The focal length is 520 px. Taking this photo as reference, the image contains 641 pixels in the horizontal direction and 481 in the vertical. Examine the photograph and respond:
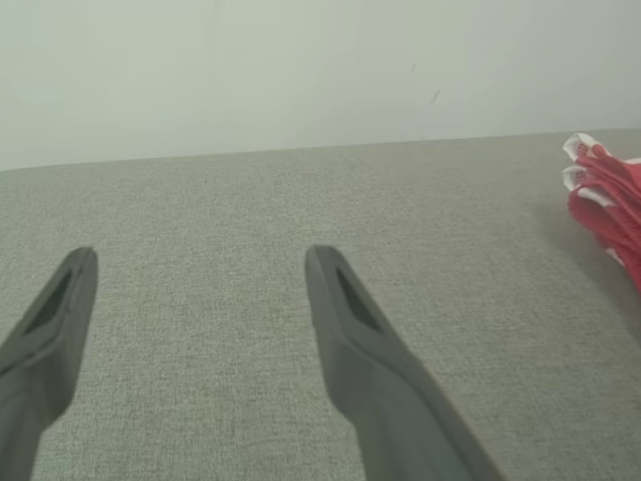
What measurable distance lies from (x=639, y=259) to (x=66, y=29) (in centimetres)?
60.3

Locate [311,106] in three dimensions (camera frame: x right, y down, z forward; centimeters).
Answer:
(-1.3, -17.3, 69.2)

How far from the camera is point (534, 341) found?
29.2 centimetres

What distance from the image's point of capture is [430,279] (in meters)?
0.327

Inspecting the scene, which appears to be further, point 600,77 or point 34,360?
point 600,77

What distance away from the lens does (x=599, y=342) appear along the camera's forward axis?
0.967 feet

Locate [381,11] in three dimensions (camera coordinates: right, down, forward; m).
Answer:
(0.070, -0.273, 0.653)

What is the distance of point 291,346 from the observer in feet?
0.903

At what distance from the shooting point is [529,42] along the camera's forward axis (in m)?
0.709

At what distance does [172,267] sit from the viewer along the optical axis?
0.323 m

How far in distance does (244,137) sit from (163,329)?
454 mm

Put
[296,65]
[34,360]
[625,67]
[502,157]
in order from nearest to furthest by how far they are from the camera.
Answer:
1. [34,360]
2. [502,157]
3. [296,65]
4. [625,67]

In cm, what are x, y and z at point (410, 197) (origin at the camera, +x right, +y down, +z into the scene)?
(6.5, -3.2, 41.4)

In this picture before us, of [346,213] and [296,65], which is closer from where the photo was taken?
[346,213]

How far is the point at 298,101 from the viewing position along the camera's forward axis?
26.99 inches

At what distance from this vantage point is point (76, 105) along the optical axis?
0.626 m

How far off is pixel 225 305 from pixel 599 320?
197 mm

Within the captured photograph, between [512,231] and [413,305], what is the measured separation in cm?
10.8

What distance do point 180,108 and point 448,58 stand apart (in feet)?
1.114

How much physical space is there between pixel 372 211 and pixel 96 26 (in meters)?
0.432

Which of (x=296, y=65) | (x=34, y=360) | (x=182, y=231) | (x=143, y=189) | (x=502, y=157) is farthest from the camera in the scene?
(x=296, y=65)

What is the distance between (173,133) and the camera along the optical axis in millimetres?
670

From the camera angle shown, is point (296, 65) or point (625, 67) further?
point (625, 67)
